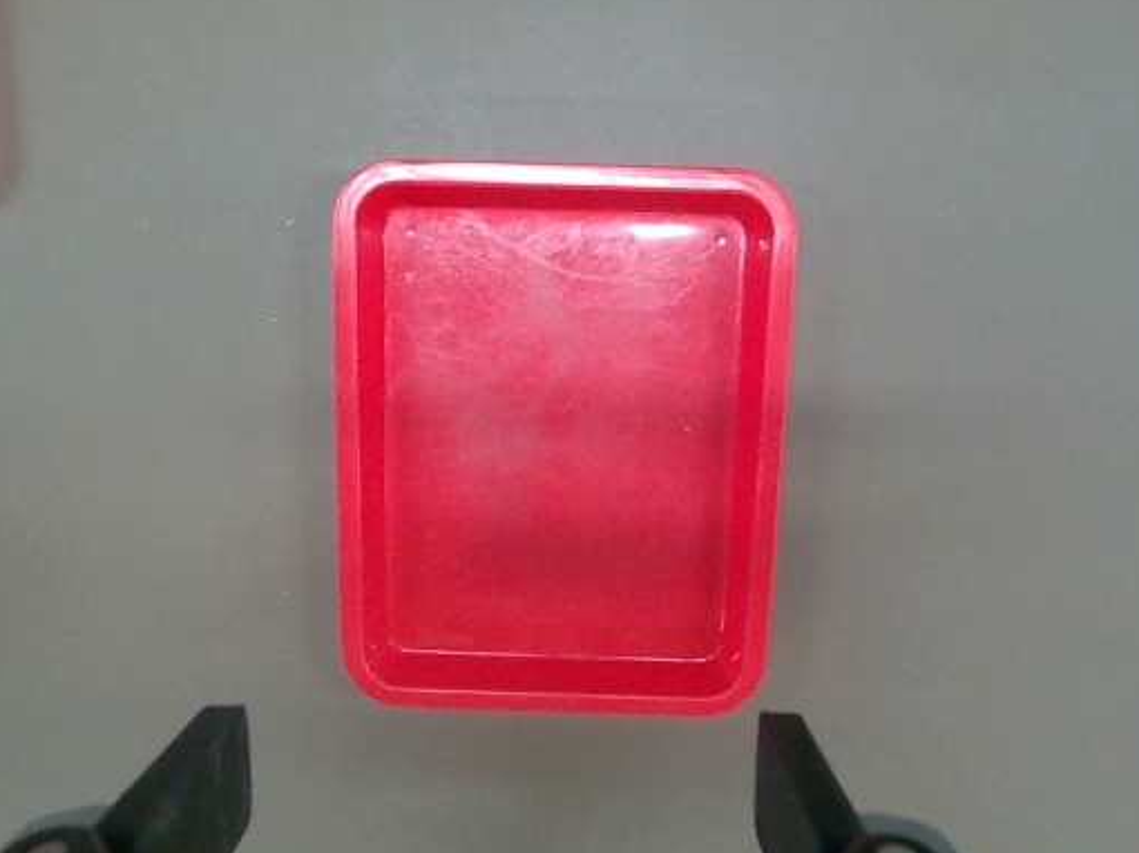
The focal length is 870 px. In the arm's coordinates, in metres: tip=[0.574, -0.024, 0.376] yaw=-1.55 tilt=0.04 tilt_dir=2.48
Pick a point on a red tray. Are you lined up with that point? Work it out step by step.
Red tray: at (566, 336)
Spot straight below the gripper: (559, 425)
Offset right in the picture ≈ 0.005 m
Offset up in the picture ≈ 0.055 m
Picture right, in the arm's axes = (cos(yaw), sin(yaw)) = (cos(-1.55), sin(-1.55)) = (0.021, -1.000)
Picture up, in the arm's axes = (-sin(yaw), cos(yaw)) = (1.000, 0.021)
Move = offset right · picture right + offset up · picture up = 0.005 · (0.021, -1.000) + 0.055 · (1.000, 0.021) = (0.055, -0.004) m
Target = tip + move = (0.574, -0.024) + (0.055, -0.004) = (0.629, -0.028) m
Length of the move = √(0.055² + (-0.004)²) = 0.055 m
Lined up (within 0.02 m)? 0.055 ≥ 0.02, so no
